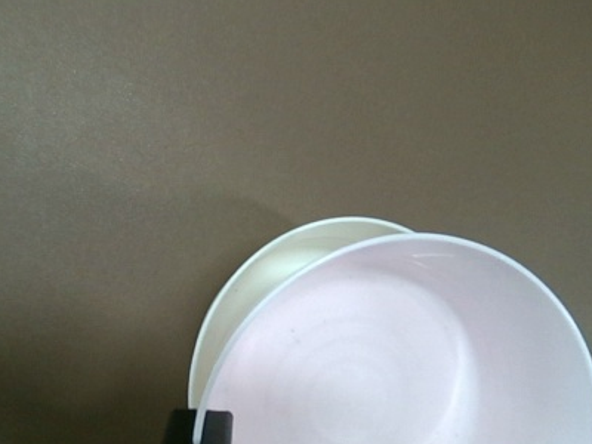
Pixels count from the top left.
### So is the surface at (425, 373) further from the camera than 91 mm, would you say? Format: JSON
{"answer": true}

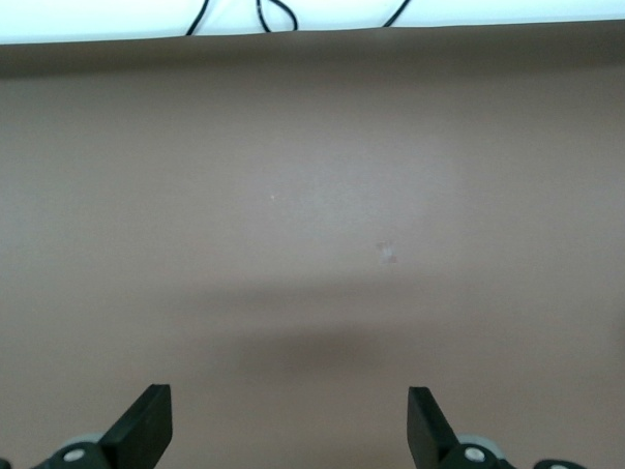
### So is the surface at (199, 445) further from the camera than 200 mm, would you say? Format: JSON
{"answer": true}

